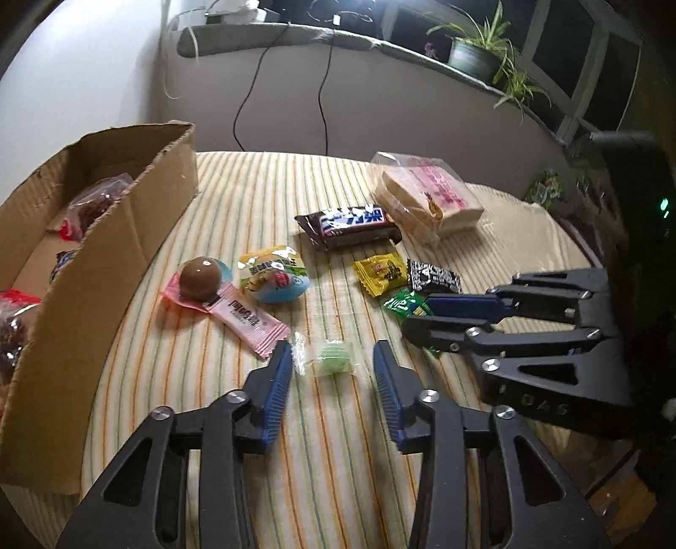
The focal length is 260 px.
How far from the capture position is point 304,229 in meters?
0.176

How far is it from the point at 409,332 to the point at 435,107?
2.028ft

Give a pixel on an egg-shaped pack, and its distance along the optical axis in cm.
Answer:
(274,274), 14.0 cm

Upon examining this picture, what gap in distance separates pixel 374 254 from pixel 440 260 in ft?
0.199

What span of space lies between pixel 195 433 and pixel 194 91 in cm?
60.6

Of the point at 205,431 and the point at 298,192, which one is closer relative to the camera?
the point at 205,431

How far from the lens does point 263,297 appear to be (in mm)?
137

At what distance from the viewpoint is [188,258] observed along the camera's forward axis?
0.507ft

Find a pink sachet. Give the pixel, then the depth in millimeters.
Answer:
(249, 321), 132 millimeters

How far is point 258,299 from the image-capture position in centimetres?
13.7

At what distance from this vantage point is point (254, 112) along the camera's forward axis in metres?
0.455

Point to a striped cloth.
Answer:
(236, 203)

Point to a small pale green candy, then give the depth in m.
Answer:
(336, 357), 0.122 m

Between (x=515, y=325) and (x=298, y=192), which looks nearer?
(x=515, y=325)

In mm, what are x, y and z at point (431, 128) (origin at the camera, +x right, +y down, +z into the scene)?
(251, -390, 550)

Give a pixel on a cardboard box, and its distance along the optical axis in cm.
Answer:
[126, 236], 10.4 cm

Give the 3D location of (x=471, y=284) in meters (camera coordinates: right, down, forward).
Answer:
(0.116, 0.004, 0.196)

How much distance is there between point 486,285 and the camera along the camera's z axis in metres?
0.201

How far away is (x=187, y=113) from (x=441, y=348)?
62.5 cm

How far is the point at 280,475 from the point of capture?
0.088 metres

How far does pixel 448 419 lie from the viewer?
0.064 meters

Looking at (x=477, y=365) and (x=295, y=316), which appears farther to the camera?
(x=295, y=316)

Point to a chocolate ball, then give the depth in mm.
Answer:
(200, 276), 134 mm
